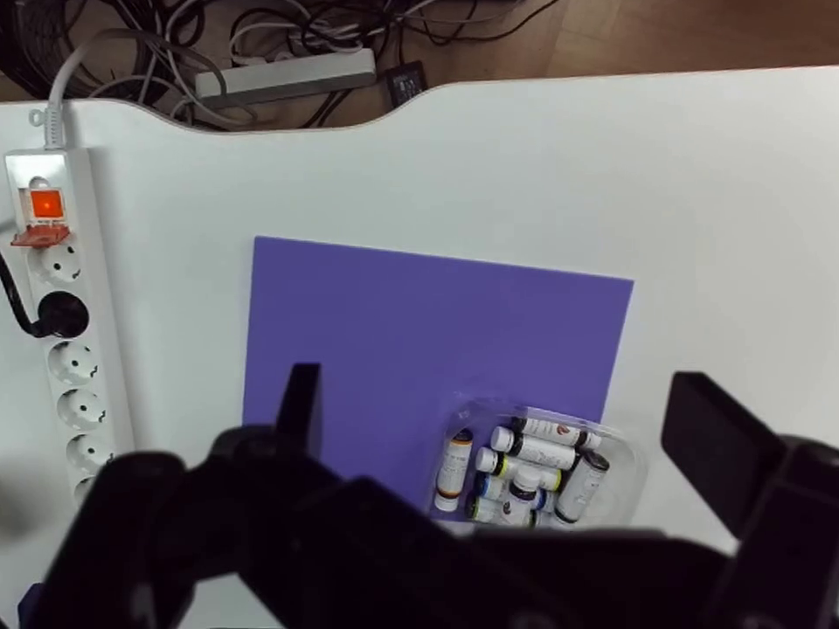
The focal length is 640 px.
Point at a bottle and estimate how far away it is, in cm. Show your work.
Position in the image: (531, 448)
Opposite edges: (491, 437), (573, 462)
Size in the image = √((573 − 491)² + (462 − 437)²) = 86 px
Real size ≈ 7.6 cm
Distance = focal length × real size / size in the image = 640 × 7.6 / 86 = 56.6 cm
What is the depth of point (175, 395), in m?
0.58
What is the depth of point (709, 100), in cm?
51.1
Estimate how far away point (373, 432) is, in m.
0.60
